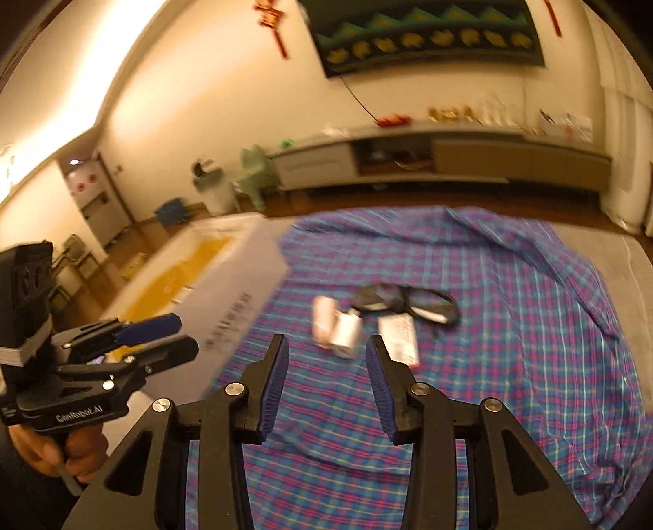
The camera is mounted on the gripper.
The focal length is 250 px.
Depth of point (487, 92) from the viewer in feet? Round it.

3 ft

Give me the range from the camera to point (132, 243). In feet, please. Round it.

11 ft

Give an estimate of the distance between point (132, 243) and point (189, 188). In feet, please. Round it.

5 ft

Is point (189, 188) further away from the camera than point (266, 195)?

Yes

